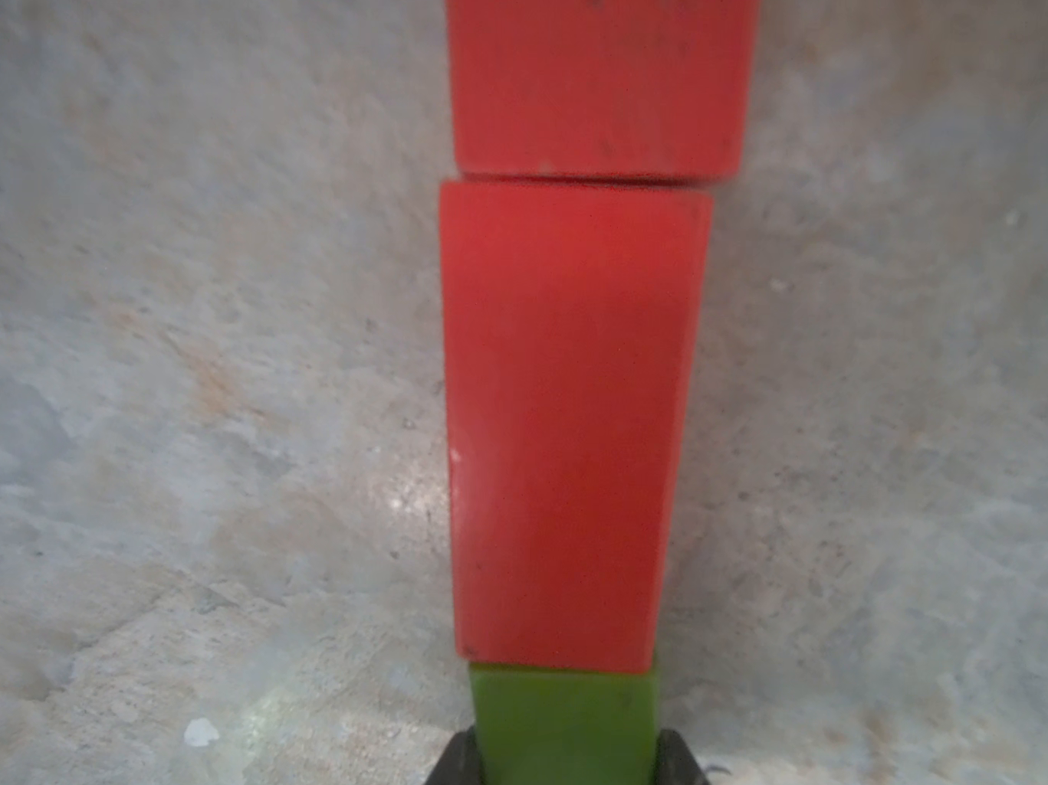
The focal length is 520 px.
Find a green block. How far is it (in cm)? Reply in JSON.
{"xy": [563, 726], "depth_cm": 8.2}
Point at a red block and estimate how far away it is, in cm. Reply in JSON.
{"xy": [568, 551], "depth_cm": 7.0}
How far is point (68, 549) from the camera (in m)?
0.10
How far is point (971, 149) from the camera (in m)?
0.06
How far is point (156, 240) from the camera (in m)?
0.08
